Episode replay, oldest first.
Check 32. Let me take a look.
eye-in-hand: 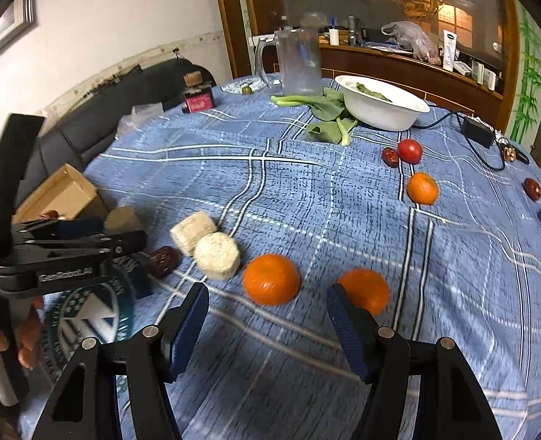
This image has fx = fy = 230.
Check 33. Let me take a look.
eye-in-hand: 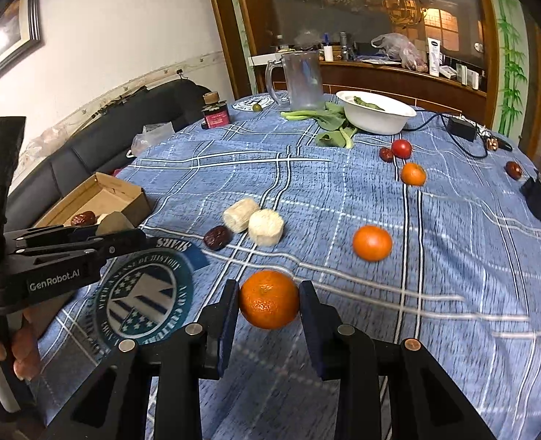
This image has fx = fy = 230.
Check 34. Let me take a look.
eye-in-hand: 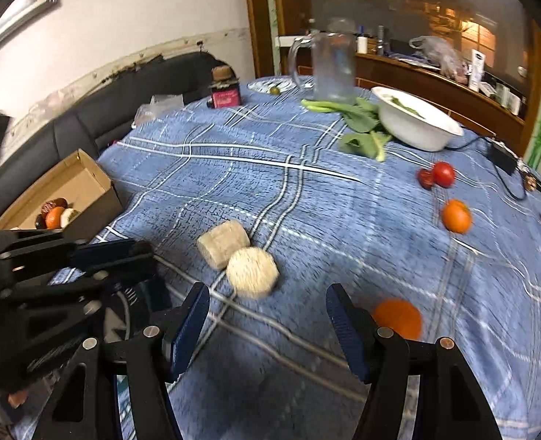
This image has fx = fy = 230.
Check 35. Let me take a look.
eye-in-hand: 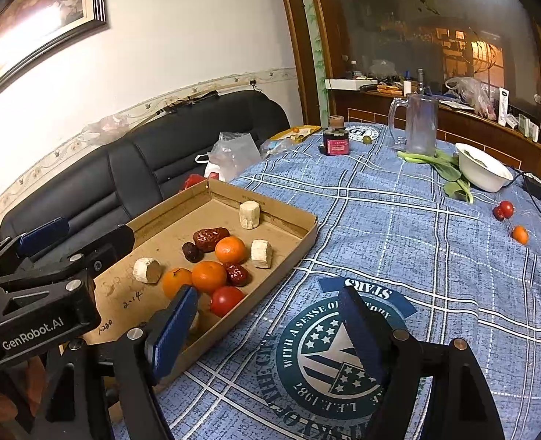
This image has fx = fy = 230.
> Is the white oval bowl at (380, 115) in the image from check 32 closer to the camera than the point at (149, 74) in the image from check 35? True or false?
True.
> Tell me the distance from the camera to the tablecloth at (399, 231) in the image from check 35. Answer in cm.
26.0
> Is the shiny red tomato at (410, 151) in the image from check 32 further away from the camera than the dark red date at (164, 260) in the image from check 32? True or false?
True.
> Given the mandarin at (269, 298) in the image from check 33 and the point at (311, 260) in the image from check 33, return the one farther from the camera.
point at (311, 260) in the image from check 33
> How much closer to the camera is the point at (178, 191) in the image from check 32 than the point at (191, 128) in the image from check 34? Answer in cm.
5.7
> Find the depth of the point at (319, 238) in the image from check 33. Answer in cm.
20.4
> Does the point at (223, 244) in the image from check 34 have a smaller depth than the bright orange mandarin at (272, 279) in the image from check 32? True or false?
False.
